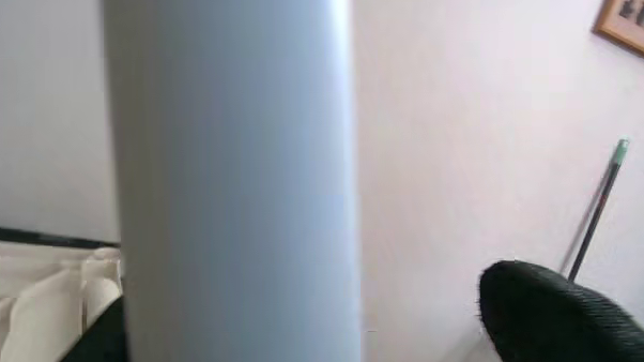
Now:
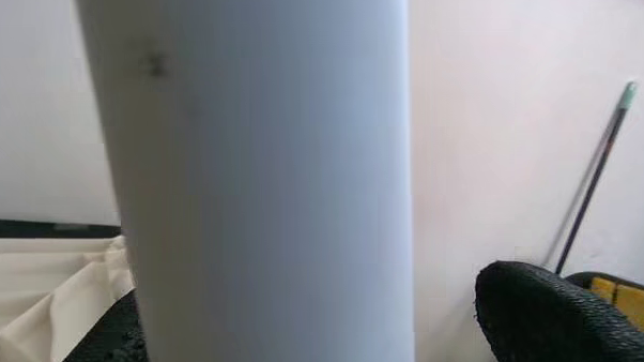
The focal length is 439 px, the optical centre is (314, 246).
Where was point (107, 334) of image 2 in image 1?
on the gripper
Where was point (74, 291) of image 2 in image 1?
[40, 296]
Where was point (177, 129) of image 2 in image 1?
out of view
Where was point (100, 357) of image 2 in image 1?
on the gripper
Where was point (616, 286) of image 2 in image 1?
hidden
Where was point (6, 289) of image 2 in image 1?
out of view
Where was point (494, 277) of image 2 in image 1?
on the gripper
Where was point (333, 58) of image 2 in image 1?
out of view
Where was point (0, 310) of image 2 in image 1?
out of view
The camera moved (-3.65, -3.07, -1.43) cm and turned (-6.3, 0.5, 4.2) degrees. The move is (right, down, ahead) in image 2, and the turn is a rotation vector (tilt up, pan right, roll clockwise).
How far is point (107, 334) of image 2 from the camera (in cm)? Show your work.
In image 1: it moves with the camera, so can't triangulate
Estimated depth ~ 7.1 cm
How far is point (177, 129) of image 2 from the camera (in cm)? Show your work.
In image 1: out of view, so can't triangulate
Estimated depth ~ 5.1 cm
